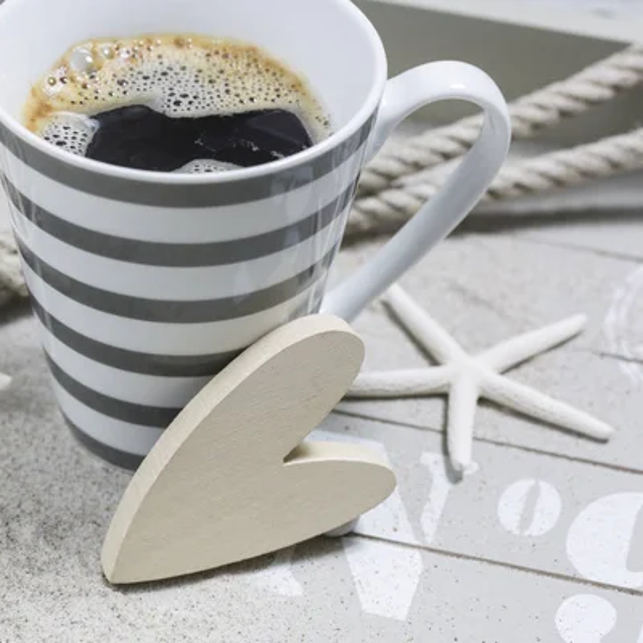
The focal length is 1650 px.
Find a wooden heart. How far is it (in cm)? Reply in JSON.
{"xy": [249, 463], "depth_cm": 36.1}
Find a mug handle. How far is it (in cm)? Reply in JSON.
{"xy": [449, 193], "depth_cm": 36.3}
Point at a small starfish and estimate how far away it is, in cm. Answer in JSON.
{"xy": [475, 376], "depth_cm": 41.5}
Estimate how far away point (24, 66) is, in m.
0.366
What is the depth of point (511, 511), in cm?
39.3
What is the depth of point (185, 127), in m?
0.366
